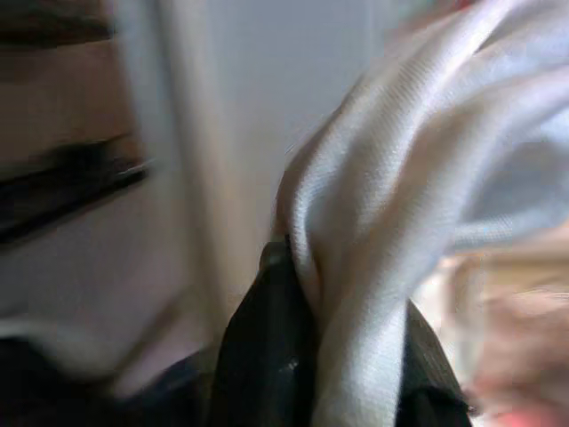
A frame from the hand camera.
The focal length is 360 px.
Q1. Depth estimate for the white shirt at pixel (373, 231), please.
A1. I'd say 6.0 cm.

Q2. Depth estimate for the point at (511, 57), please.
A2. I'd say 7.2 cm.

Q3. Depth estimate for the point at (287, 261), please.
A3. I'd say 6.8 cm.

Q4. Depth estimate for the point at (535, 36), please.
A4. I'd say 7.5 cm.

